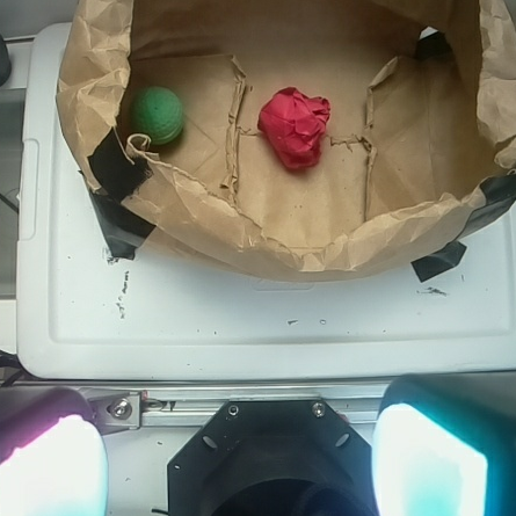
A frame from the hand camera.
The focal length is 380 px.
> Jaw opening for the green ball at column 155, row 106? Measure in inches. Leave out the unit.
1.4
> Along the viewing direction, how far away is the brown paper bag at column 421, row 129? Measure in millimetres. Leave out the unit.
289
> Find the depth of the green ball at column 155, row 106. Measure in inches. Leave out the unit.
10.5
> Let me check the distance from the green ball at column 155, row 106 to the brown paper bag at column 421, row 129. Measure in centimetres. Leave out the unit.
20.3
